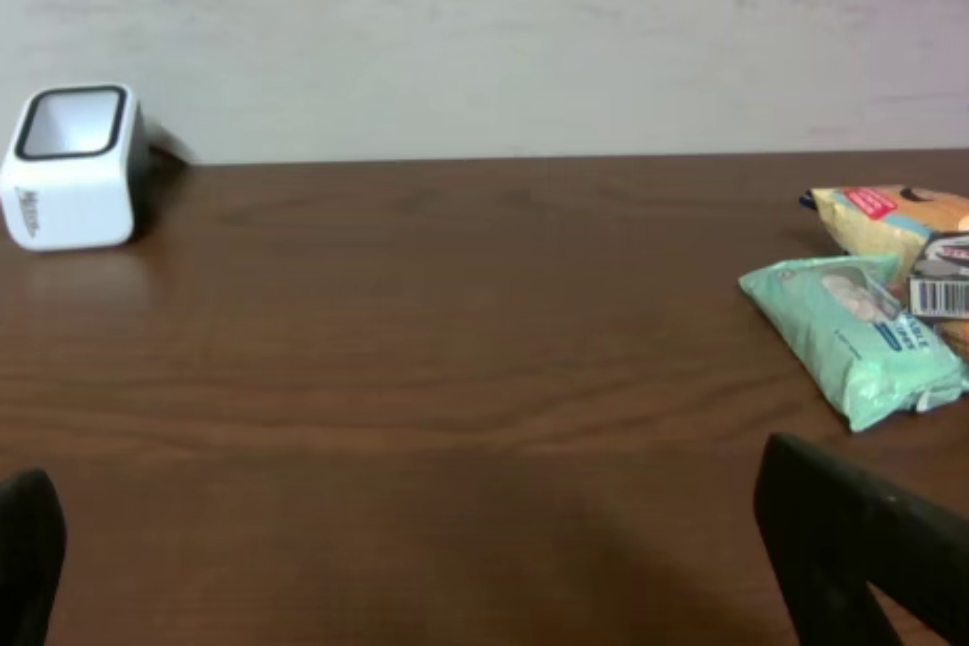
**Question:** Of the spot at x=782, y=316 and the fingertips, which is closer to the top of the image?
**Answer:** the spot at x=782, y=316

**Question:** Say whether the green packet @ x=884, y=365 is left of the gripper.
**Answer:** no

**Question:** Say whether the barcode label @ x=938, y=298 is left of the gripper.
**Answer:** no

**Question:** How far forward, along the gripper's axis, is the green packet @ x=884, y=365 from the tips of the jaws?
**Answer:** roughly 20.2cm

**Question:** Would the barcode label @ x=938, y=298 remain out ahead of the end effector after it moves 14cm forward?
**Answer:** yes

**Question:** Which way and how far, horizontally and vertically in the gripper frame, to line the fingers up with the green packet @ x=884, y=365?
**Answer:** 23.3cm right; 10.5cm down

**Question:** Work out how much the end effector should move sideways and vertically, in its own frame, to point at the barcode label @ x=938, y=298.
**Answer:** 26.5cm right; 7.9cm down

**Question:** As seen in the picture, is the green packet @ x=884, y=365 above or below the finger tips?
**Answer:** above

